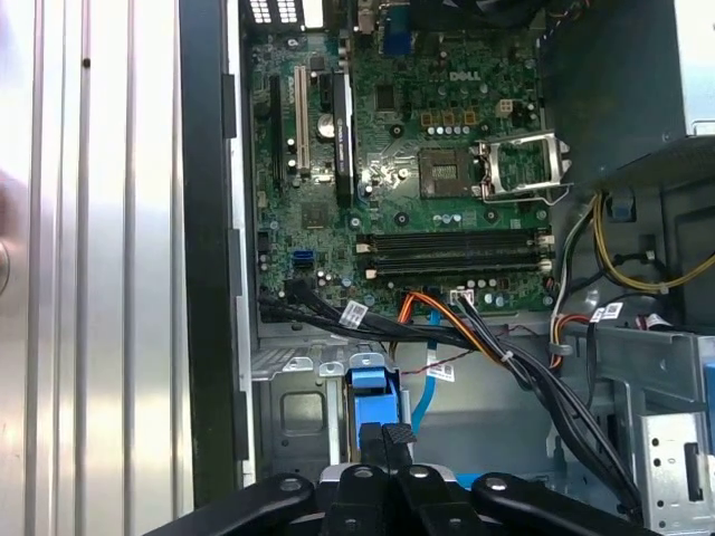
How far does the spot at (558, 482) sit from the spot at (499, 456)?
(A) 2 inches (B) 1 inch
(A) 2 inches
depth from camera for the spot at (177, 284)
(A) 15 inches (B) 30 inches (C) 126 inches (D) 62 inches
(A) 15 inches
What's the distance to the spot at (89, 51) from the camera position?
(A) 31 inches (B) 62 inches (C) 15 inches
(C) 15 inches
Can you tell if the spot at (93, 507) is more than 20 inches away from the camera?
(A) No (B) Yes
(A) No
From the spot at (93, 507), how far is the spot at (177, 284)?
(A) 13 inches (B) 8 inches (C) 23 inches
(B) 8 inches
What's the distance between the spot at (307, 258) and the spot at (253, 112)?
(A) 3 inches (B) 5 inches (C) 1 inch (D) 2 inches
(B) 5 inches
Please report the distance between the lens and the spot at (558, 482).
(A) 10 inches (B) 15 inches (C) 21 inches
(B) 15 inches
From this vantage point, how far off is the spot at (307, 258)?
(A) 24 inches (B) 14 inches (C) 8 inches
(B) 14 inches
